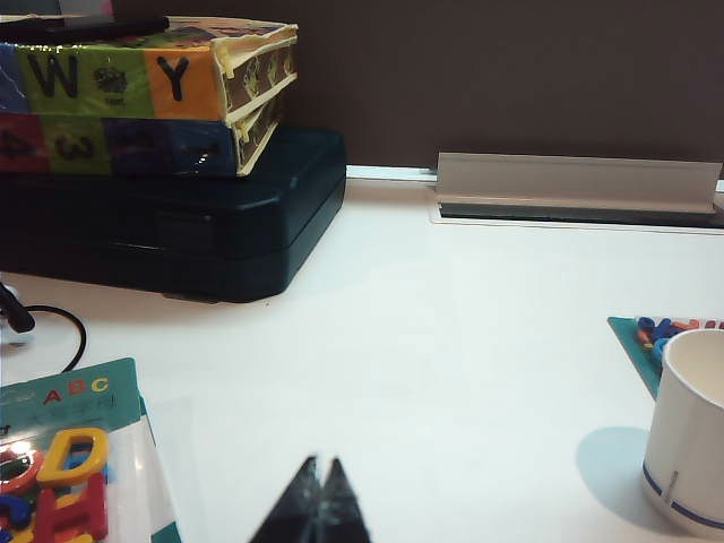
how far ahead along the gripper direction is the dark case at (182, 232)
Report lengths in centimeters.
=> 30.9 centimetres
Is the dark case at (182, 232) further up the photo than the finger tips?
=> yes
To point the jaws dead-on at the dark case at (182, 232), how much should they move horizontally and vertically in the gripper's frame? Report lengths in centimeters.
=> left by 14.5 centimetres, down by 9.1 centimetres
